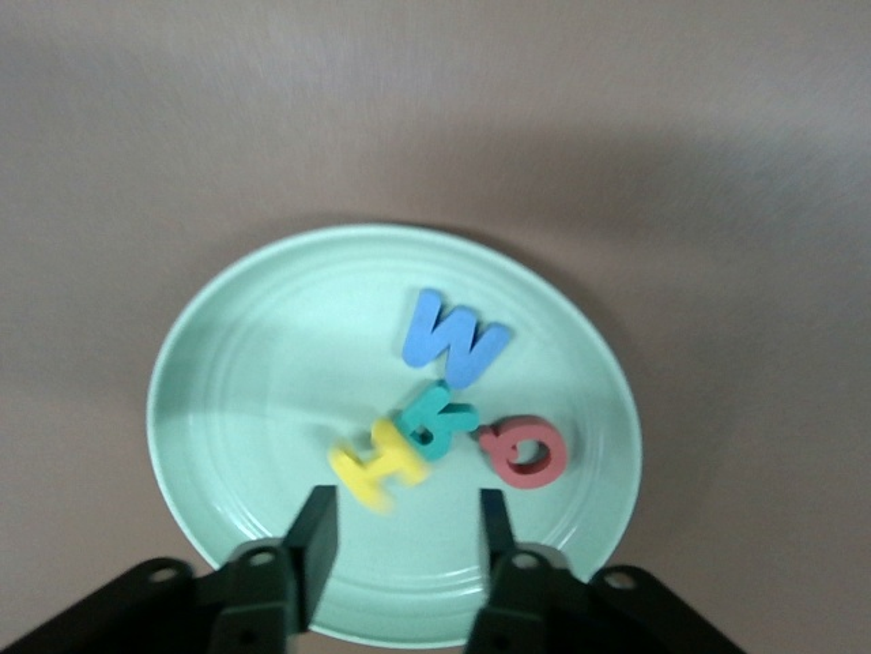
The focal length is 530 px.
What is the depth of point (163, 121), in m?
0.195
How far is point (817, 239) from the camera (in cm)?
19.4
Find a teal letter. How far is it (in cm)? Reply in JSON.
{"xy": [438, 418], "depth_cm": 22.0}
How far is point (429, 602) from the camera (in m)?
0.252
